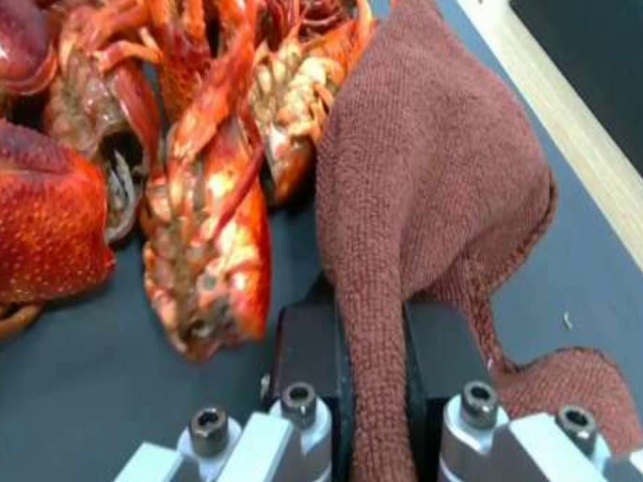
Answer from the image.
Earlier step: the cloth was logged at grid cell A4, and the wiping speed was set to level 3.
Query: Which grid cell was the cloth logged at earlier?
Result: The cloth was logged at grid cell A4.
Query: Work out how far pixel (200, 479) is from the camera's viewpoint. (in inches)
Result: 3.1 in
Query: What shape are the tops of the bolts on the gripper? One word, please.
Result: Round
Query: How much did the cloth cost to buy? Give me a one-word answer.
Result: Unknown
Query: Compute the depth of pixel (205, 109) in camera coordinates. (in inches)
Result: 5.2 in
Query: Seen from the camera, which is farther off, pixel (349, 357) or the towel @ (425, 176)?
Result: The towel @ (425, 176)
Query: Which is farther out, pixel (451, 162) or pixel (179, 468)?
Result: Pixel (451, 162)
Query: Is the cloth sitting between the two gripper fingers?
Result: Yes, it's between them.
